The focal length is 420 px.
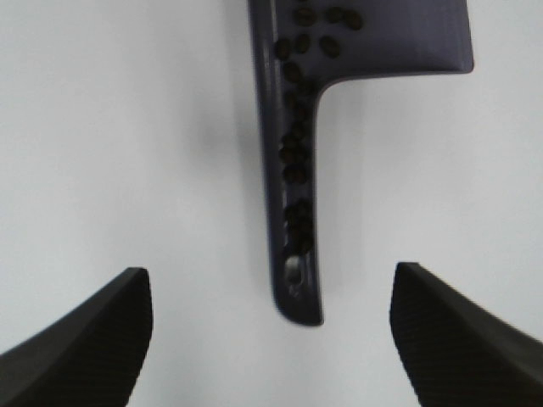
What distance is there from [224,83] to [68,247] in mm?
147

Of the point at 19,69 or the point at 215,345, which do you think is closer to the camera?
the point at 19,69

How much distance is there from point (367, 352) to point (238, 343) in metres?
0.093

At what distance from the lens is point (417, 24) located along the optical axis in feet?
0.745

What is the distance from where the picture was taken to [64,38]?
0.757 ft

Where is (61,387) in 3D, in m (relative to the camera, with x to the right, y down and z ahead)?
(-0.035, 0.034, 0.070)

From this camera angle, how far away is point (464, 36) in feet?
0.759

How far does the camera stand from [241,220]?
0.269m

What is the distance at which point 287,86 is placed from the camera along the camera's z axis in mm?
227

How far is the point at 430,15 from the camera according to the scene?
0.741 ft

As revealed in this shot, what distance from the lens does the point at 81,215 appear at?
0.266 metres

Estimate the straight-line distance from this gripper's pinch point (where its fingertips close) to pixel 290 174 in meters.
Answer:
0.123

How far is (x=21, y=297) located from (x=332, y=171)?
0.734 feet

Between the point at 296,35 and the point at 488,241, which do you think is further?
the point at 488,241

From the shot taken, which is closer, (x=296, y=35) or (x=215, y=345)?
(x=296, y=35)

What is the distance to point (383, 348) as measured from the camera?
0.991 ft

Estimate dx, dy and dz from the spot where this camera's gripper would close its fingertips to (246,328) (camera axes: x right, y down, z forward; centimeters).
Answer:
(-1.6, 6.9, 17.4)

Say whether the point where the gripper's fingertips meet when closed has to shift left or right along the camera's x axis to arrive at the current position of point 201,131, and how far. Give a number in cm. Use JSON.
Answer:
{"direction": "left", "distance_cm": 4.1}

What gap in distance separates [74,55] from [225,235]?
0.448 ft

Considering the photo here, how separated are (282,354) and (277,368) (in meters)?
0.013

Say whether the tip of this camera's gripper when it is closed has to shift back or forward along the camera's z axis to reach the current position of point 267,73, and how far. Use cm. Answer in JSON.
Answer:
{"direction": "forward", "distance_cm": 10.6}

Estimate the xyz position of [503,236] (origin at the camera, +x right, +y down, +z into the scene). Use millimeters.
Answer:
(153, 34, 277)

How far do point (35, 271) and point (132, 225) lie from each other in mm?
75

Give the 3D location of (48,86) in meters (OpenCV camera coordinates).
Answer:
(-0.125, -0.056, 0.239)

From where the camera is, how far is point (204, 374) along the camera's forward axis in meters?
0.306
